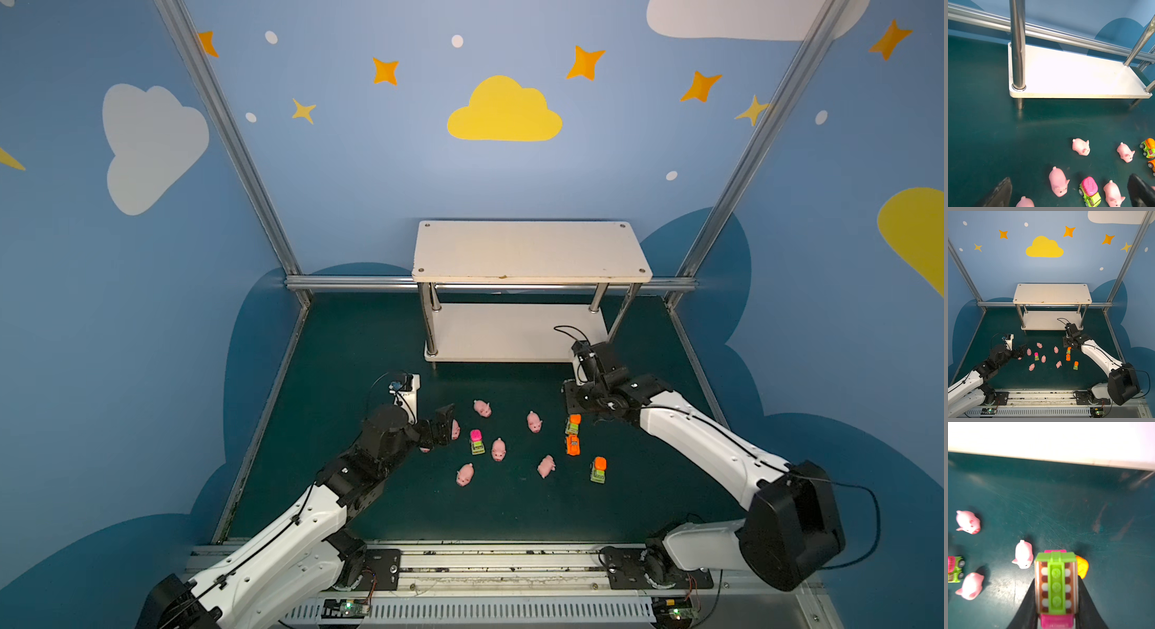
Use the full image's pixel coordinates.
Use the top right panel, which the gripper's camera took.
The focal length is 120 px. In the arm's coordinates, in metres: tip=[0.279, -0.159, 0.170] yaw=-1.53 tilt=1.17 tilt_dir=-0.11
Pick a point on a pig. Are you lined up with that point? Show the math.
Pig: pixel (1058, 182)
Going straight down, the gripper lands at: (1039, 201)
Error right in the image: about 0.029 m
Error up in the image: about 0.026 m
Image right, in the arm's axes = (cos(yaw), sin(yaw)) = (cos(-1.53), sin(-1.53)) = (0.041, -0.999)
Image up, in the arm's axes = (-sin(yaw), cos(yaw)) = (0.999, 0.041)
Move = error right * image right + error up * image up = 0.029 * (0.041, -0.999) + 0.026 * (0.999, 0.041) = (0.027, -0.028) m
New position = tip + move = (0.279, -0.159) + (0.027, -0.028) = (0.306, -0.187) m
Length of the move = sqrt(0.027^2 + (-0.028)^2) = 0.039 m
Lined up (within 0.02 m)? 0.039 >= 0.02, so no
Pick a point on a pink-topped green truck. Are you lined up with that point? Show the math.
Pink-topped green truck: pixel (1090, 190)
Going straight down, the gripper lands at: (1039, 201)
Error right in the image: about 0.090 m
Error up in the image: about 0.013 m
Image right, in the arm's axes = (cos(yaw), sin(yaw)) = (cos(-1.53), sin(-1.53)) = (0.041, -0.999)
Image up, in the arm's axes = (-sin(yaw), cos(yaw)) = (0.999, 0.041)
Move = error right * image right + error up * image up = 0.090 * (0.041, -0.999) + 0.013 * (0.999, 0.041) = (0.017, -0.089) m
New position = tip + move = (0.279, -0.159) + (0.017, -0.089) = (0.296, -0.248) m
Length of the move = sqrt(0.017^2 + (-0.089)^2) = 0.091 m
Lined up (within 0.02 m)? 0.091 >= 0.02, so no
